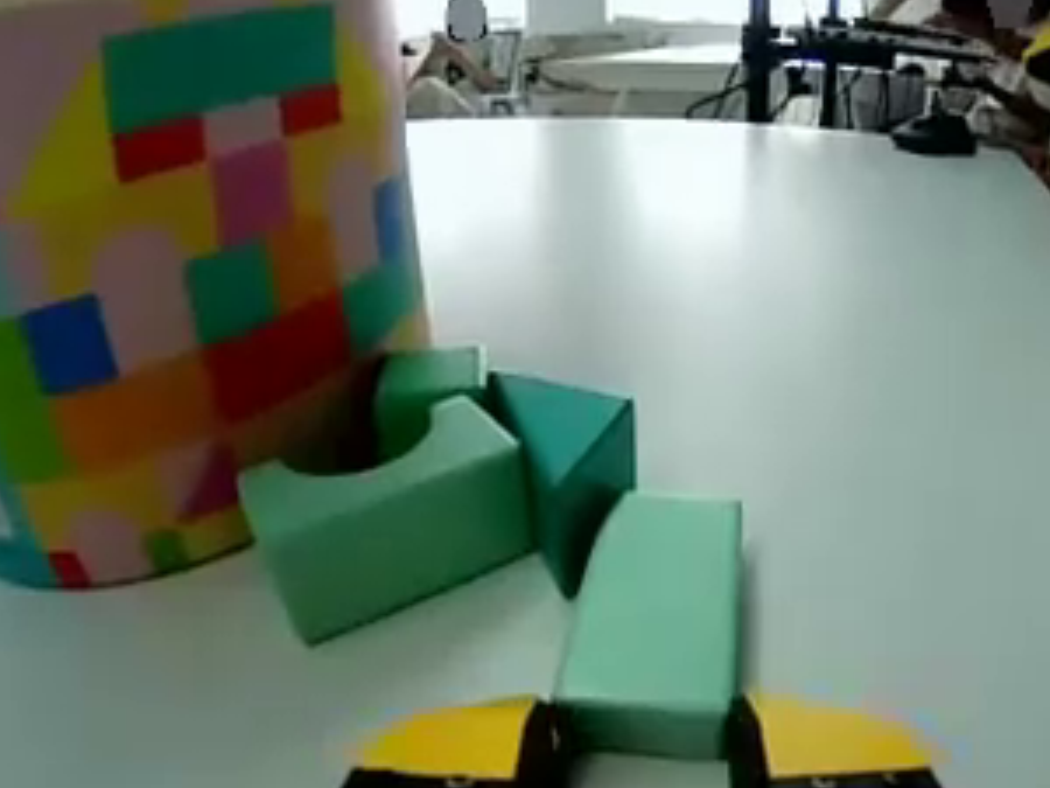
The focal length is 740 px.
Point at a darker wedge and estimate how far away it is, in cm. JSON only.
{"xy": [579, 453], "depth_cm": 15.4}
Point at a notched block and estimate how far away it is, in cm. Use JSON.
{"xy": [383, 520], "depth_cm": 14.2}
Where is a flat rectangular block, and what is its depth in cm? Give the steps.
Position in the image: (656, 618)
Edge pixels: (575, 618), (739, 633)
Size in the image = sqrt((739 - 575)^2 + (633 - 618)^2) = 165 px
Actual size: about 3.0 cm
Depth = focal length * actual size / size in the image = 740 * 3.0 / 165 = 13.5 cm
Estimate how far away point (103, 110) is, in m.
0.111
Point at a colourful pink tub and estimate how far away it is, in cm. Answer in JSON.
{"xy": [127, 145], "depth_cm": 11.8}
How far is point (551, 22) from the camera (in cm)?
458.8
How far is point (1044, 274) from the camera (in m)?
0.338
